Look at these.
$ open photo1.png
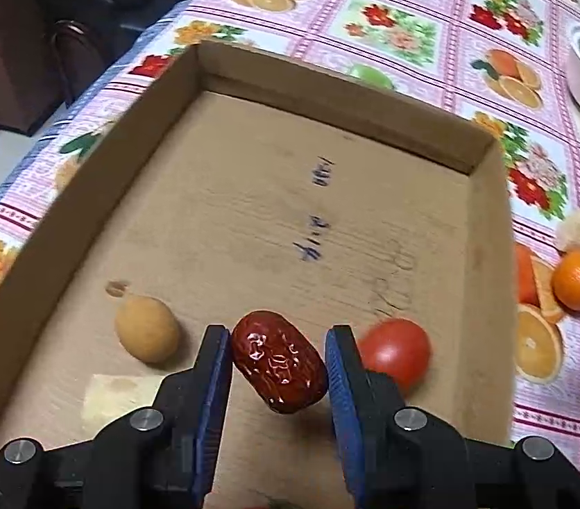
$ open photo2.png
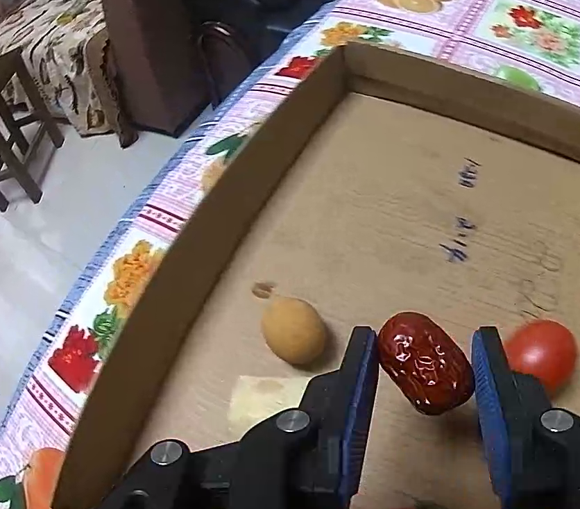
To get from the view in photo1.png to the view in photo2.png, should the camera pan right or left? left
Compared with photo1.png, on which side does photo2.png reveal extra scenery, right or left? left
